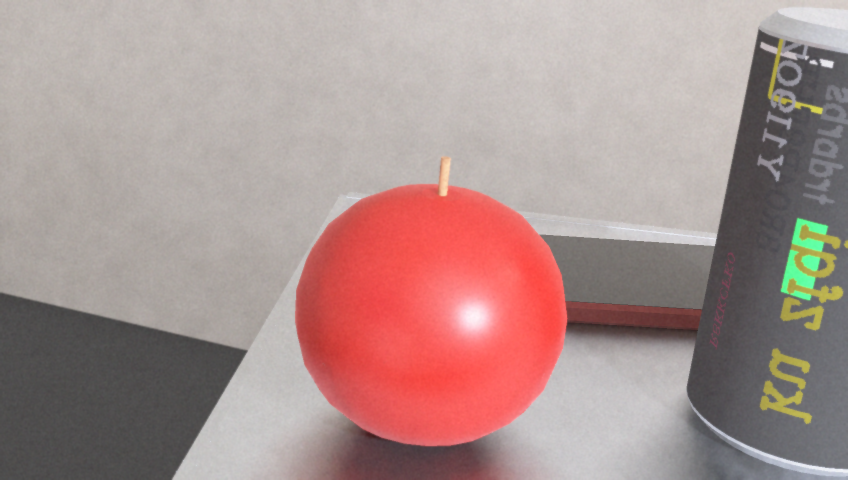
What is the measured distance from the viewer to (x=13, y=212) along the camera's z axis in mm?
3246

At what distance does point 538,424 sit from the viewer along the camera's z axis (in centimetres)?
29.6

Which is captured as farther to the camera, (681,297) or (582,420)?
(681,297)

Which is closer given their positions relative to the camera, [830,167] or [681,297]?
[830,167]

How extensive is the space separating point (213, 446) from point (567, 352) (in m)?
0.129

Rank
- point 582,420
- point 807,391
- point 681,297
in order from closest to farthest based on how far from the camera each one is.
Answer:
point 807,391 < point 582,420 < point 681,297

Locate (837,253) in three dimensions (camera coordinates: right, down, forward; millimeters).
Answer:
(106, 3, 258)

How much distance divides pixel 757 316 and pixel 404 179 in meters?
2.523

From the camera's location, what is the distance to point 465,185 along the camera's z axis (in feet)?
8.981

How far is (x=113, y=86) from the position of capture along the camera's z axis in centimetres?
298.3

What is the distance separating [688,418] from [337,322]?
122 mm

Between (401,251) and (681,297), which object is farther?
(681,297)

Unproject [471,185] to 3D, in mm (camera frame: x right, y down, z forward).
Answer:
(129, -148, 2732)

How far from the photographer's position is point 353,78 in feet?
8.994

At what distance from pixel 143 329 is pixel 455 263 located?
3102mm

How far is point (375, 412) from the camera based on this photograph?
25.5cm

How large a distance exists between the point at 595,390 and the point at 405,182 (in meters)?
2.481

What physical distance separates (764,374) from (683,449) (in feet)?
0.107

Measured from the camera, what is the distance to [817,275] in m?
0.262

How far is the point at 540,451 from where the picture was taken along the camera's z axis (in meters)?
0.282

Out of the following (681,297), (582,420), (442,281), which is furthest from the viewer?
(681,297)

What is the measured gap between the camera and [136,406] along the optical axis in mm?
2764

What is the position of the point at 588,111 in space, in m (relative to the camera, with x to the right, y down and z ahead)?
(0.421, -0.329, 2.572)
